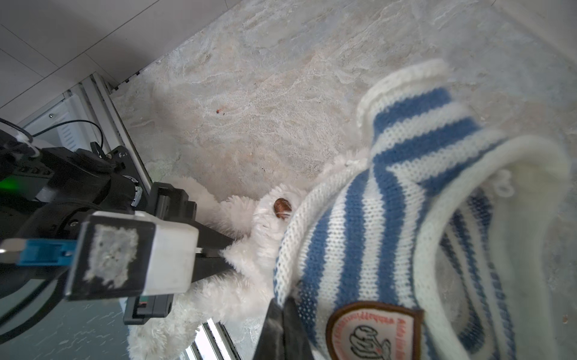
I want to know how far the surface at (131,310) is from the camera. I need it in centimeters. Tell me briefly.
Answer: The estimated depth of the surface at (131,310) from the camera is 14.5 centimeters.
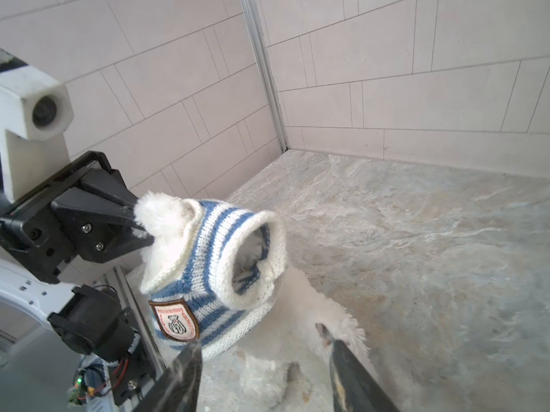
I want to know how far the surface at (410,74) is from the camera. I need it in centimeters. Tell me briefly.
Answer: The estimated depth of the surface at (410,74) from the camera is 57.2 centimeters.
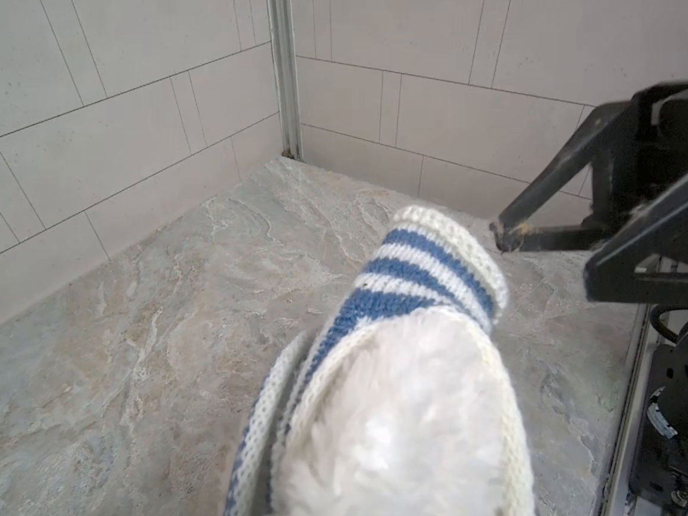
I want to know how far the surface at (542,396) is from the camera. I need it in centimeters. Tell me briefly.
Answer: The estimated depth of the surface at (542,396) from the camera is 44.1 centimeters.
